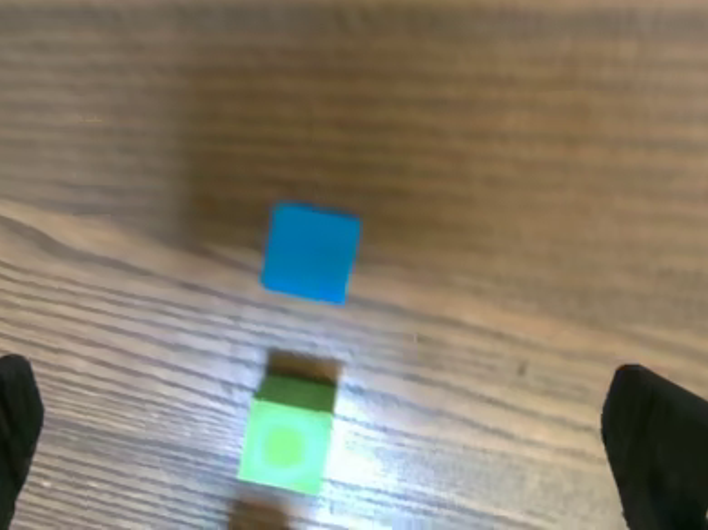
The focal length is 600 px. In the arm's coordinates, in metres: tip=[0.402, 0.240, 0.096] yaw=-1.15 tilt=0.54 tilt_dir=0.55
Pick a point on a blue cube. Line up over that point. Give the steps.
Blue cube: at (311, 255)
Spot straight below the gripper: (344, 310)
Offset right in the picture ≈ -0.010 m
Offset up in the picture ≈ 0.020 m
Picture right, in the arm's axes = (cos(yaw), sin(yaw)) = (cos(-1.15), sin(-1.15)) = (0.408, -0.913)
Picture up, in the arm's axes = (-sin(yaw), cos(yaw)) = (0.913, 0.408)
Move = offset right × picture right + offset up × picture up = -0.010 × (0.408, -0.913) + 0.020 × (0.913, 0.408) = (0.014, 0.017) m
New position = tip + move = (0.402, 0.240) + (0.014, 0.017) = (0.416, 0.257) m
Length of the move = √(0.014² + 0.017²) = 0.022 m
Already lined up (within 0.02 m)? 0.022 ≥ 0.02, so no
